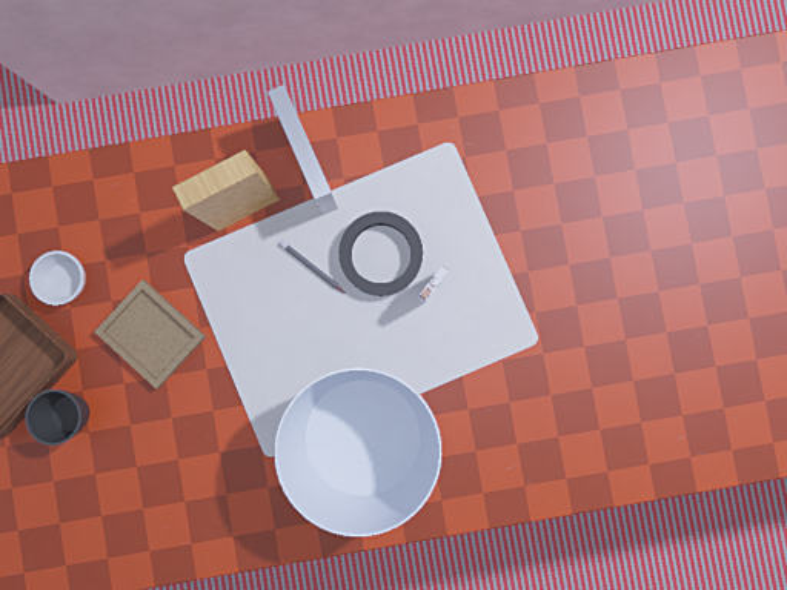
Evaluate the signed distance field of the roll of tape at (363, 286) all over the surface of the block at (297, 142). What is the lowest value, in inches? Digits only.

1.1

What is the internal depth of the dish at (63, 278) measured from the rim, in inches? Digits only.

1.1

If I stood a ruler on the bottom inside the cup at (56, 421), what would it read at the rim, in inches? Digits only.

1.9

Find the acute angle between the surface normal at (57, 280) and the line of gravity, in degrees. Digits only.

1

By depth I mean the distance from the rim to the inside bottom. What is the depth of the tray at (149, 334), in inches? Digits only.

0.3

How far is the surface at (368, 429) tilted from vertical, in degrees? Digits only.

90

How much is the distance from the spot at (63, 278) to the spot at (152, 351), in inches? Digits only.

5.9

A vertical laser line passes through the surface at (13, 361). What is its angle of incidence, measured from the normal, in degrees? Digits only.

0

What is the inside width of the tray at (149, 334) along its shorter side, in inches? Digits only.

2.9

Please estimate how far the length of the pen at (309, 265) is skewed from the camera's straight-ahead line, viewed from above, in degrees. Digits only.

48

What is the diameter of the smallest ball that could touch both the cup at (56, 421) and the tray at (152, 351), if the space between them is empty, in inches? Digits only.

2.8

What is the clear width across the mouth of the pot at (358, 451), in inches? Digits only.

7.1

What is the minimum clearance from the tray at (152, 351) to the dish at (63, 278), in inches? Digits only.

1.8

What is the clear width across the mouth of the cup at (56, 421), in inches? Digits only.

2.4

